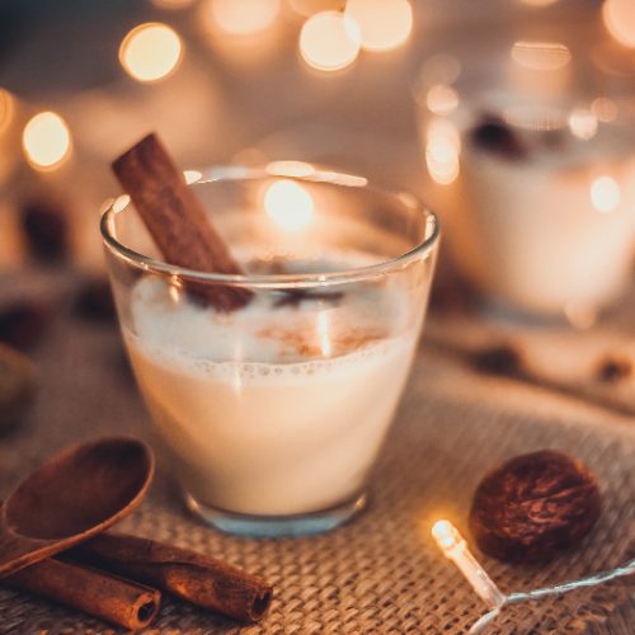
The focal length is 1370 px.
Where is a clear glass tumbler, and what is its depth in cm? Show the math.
Location: (285, 349)
Endpoints: (241, 532), (313, 167)
Span in the image = √((313 - 241)² + (532 - 167)²) = 372 px
Physical span ≈ 8.4 cm
Distance from the camera = focal length × physical span / span in the image = 1370 × 8.4 / 372 = 30.9 cm
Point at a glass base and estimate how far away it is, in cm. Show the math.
Location: (276, 521)
Endpoints: (191, 511), (365, 506)
Span in the image = √((365 - 191)² + (511 - 506)²) = 174 px
Physical span ≈ 4.1 cm
Distance from the camera = focal length × physical span / span in the image = 1370 × 4.1 / 174 = 32.3 cm
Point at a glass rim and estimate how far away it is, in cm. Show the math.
Location: (277, 278)
Endpoints: (102, 235), (437, 225)
Span in the image = √((437 - 102)² + (235 - 225)²) = 335 px
Physical span ≈ 7.4 cm
Distance from the camera = focal length × physical span / span in the image = 1370 × 7.4 / 335 = 30.3 cm
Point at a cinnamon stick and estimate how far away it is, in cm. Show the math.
Location: (179, 573)
Endpoints: (83, 542), (268, 603)
Span in the image = √((268 - 83)² + (603 - 542)²) = 195 px
Physical span ≈ 4.1 cm
Distance from the camera = focal length × physical span / span in the image = 1370 × 4.1 / 195 = 28.8 cm
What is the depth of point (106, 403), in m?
0.381
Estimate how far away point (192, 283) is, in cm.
28.8
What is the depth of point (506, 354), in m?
0.408
